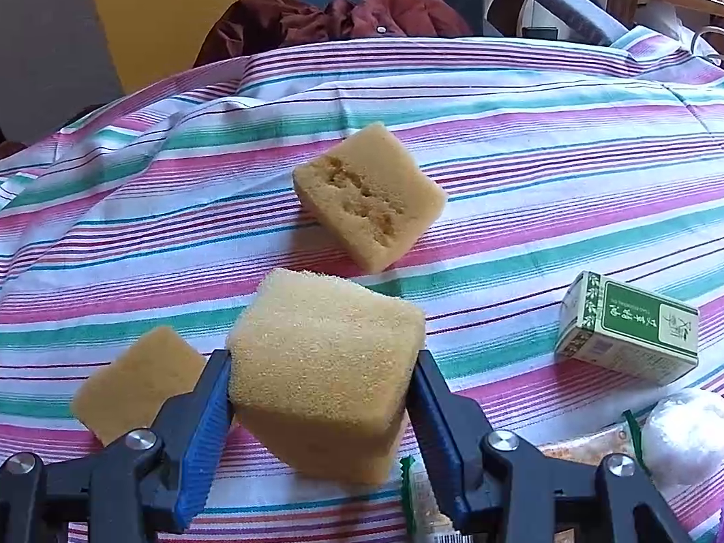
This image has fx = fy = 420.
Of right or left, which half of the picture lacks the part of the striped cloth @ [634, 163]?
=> Left.
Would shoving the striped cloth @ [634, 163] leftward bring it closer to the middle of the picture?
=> Yes.
